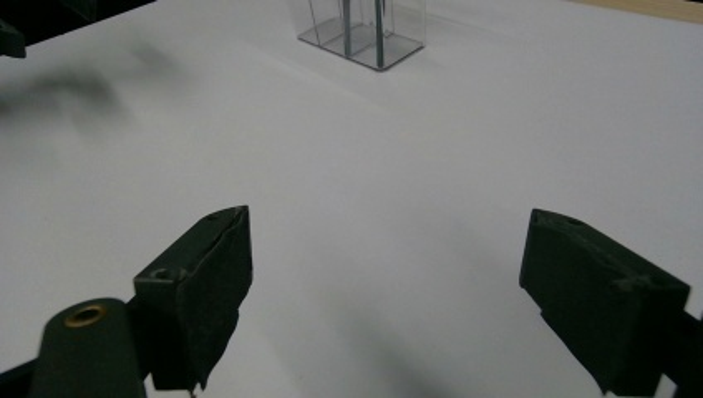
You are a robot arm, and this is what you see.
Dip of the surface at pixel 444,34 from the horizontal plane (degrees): 0
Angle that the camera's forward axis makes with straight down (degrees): 43
